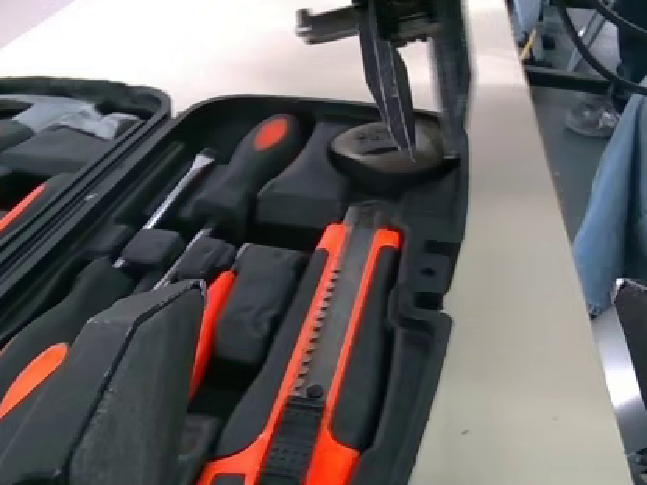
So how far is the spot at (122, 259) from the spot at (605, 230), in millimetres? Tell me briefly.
Straight-line distance, the spot at (122, 259) to the spot at (605, 230): 879 mm.
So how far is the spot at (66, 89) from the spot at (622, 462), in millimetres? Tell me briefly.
Straight-line distance, the spot at (66, 89) to the spot at (622, 462): 320 mm.
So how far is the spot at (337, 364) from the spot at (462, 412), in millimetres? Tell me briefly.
Straight-line distance, the spot at (337, 364) to the spot at (462, 412): 43 mm.
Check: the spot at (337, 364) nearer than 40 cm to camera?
Yep.
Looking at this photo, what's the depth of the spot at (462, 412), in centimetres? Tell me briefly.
From the viewpoint of this photo, the spot at (462, 412) is 18.8 cm away.
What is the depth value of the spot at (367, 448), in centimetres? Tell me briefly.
The distance between the lens and the spot at (367, 448) is 16.0 cm.
